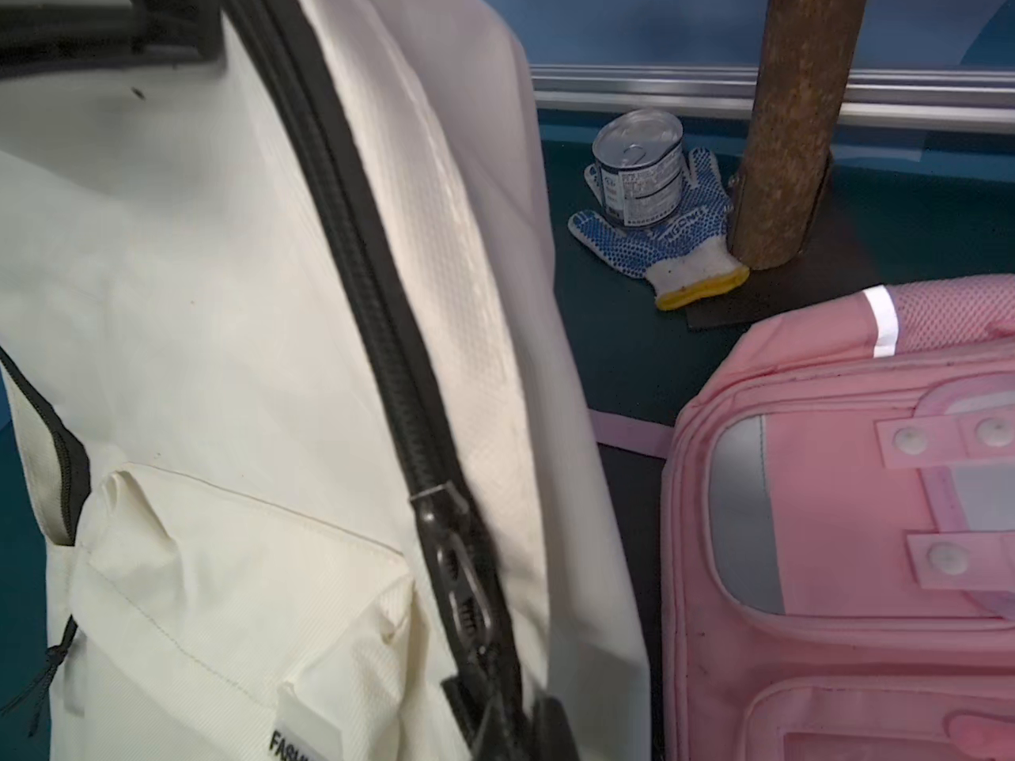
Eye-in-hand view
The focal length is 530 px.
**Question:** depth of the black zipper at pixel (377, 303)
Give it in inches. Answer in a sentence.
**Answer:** From the lens, the black zipper at pixel (377, 303) is about 3.5 inches away.

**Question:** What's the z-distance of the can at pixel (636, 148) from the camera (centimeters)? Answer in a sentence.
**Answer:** The can at pixel (636, 148) sits 48.0 centimeters from the camera.

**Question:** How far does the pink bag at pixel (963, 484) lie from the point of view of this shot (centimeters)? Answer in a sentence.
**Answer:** From where the picture was taken, the pink bag at pixel (963, 484) is about 25.8 centimeters away.

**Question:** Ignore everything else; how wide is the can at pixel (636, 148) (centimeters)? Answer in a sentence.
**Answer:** The width of the can at pixel (636, 148) is 7.9 centimeters.

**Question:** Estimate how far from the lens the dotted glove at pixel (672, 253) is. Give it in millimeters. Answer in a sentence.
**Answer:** Seen from the camera, the dotted glove at pixel (672, 253) lies at a depth of 473 millimeters.

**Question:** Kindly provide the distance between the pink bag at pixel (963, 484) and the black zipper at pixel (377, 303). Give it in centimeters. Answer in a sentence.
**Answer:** A straight line from the pink bag at pixel (963, 484) to the black zipper at pixel (377, 303) would be 30.2 centimeters long.

